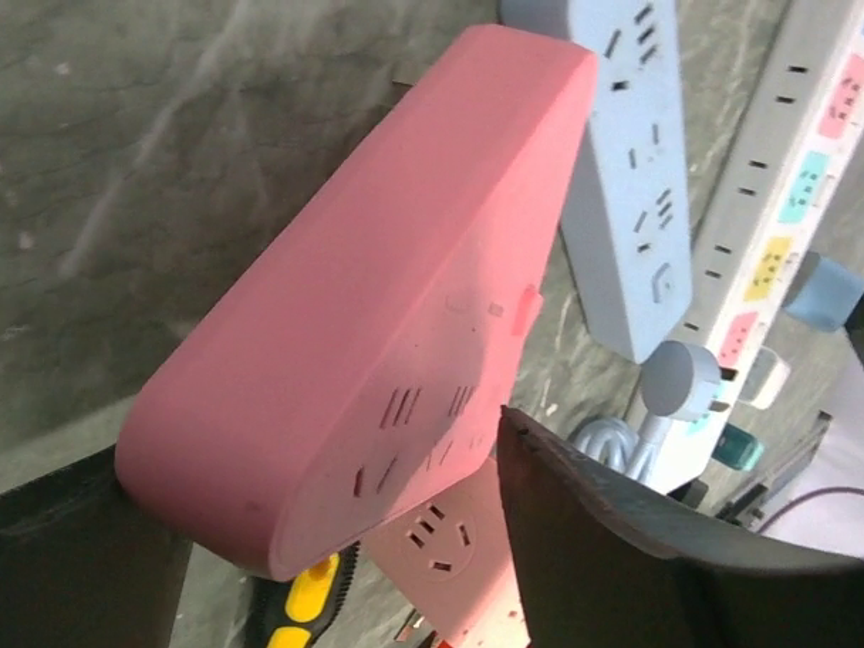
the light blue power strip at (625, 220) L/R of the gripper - Right
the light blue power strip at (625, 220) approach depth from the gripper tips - 8.7 centimeters
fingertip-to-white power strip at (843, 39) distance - 27.6 centimeters
